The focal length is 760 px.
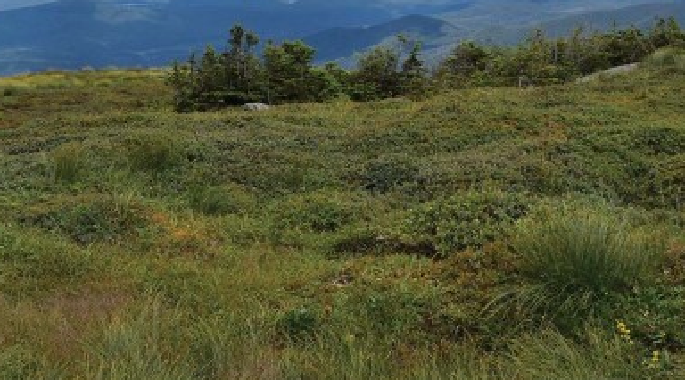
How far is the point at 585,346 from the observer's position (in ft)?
18.9

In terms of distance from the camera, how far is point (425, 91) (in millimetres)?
39059

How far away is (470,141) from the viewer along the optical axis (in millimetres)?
17355

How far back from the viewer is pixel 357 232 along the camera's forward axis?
34.7 feet

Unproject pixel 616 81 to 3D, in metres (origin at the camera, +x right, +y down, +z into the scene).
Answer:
(9.74, -3.87, 26.32)

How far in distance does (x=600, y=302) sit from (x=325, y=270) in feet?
11.0

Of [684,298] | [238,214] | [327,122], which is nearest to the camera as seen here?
[684,298]

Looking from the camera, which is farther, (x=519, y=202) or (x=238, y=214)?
(x=238, y=214)

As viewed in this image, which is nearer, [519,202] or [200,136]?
[519,202]

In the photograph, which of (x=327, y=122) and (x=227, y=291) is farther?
(x=327, y=122)

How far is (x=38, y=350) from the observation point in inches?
241

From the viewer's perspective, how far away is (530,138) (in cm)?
1668

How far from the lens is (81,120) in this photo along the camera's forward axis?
24.1 meters

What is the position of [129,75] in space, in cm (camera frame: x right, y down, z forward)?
(-1776, -958, 6325)

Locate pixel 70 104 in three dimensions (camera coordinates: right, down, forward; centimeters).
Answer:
(-1553, -494, 4358)

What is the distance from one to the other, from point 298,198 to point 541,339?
715cm

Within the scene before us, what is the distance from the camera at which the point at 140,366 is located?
4.92 meters

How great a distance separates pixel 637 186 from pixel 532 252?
6712mm

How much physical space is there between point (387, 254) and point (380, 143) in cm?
798

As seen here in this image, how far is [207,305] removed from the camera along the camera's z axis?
297 inches

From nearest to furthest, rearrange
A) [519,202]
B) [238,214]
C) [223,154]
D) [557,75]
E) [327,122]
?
[519,202], [238,214], [223,154], [327,122], [557,75]

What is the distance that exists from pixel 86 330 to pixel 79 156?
9123 millimetres

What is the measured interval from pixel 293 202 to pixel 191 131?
8.08 m
